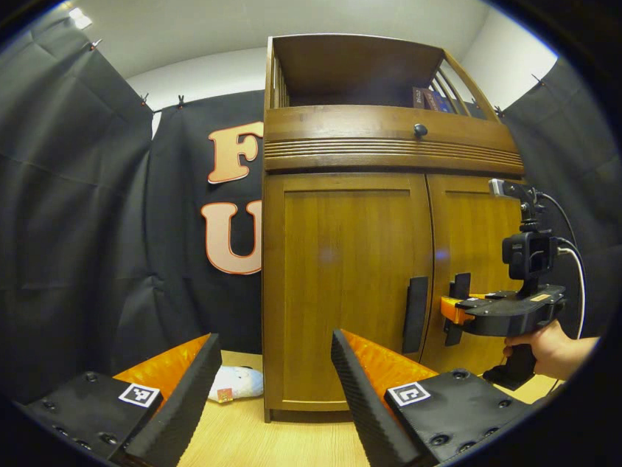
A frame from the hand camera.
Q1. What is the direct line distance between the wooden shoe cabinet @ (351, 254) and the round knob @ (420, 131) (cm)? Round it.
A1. 29 centimetres.

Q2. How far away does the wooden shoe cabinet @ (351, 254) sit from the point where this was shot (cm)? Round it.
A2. 37 centimetres.

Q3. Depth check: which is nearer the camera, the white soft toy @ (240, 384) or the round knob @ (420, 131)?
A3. The round knob.

